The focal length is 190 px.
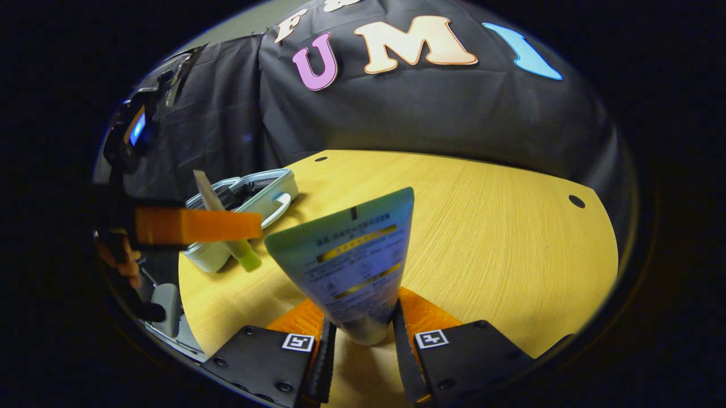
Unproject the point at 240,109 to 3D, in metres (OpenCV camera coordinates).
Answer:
(-0.794, -0.733, 0.811)

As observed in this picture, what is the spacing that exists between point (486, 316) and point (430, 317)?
0.110 metres

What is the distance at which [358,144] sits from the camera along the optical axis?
73.6cm

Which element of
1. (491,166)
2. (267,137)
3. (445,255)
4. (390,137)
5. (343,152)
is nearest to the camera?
(445,255)

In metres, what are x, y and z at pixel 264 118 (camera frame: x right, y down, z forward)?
(-0.650, -0.673, 0.939)

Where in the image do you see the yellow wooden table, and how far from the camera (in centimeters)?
(498, 226), 23.5 centimeters

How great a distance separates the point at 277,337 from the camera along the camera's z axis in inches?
2.44

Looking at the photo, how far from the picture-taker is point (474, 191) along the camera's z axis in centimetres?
33.2

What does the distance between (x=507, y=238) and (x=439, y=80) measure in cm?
51.7

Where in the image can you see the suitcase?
(249, 195)

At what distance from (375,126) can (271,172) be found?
425mm

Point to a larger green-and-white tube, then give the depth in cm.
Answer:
[351, 263], 6.4 cm

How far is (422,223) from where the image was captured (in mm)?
287

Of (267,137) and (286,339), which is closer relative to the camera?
(286,339)

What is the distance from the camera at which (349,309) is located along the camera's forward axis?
7.7cm

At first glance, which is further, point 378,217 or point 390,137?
point 390,137

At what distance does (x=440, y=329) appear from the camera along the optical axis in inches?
2.70

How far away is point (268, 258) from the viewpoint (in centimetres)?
27.1

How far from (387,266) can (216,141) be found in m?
1.231

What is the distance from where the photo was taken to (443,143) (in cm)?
52.8
